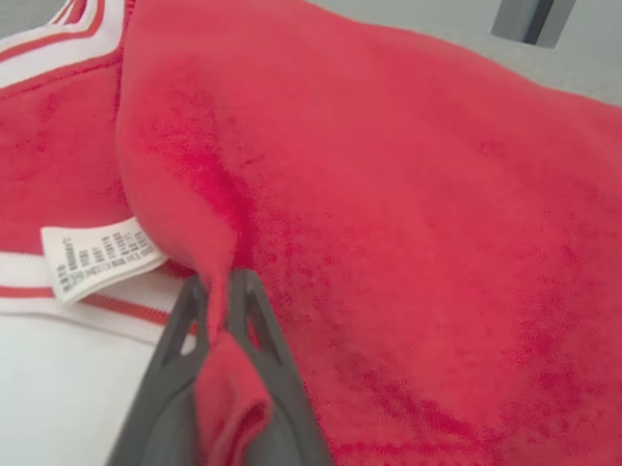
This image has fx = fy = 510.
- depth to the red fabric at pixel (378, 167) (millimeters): 122
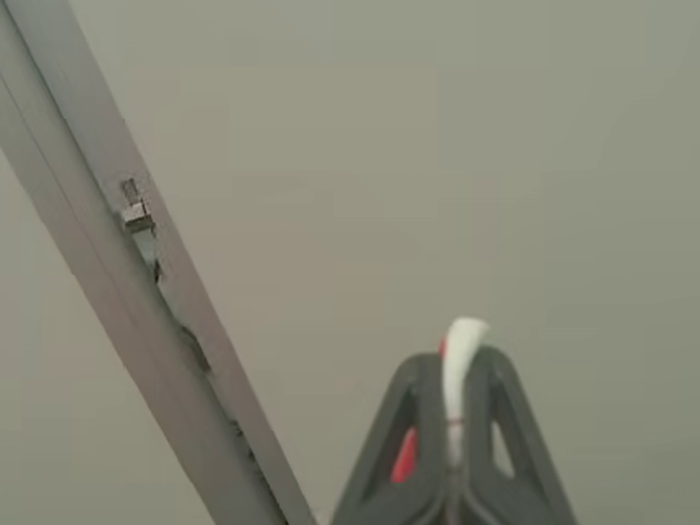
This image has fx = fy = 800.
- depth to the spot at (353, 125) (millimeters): 437
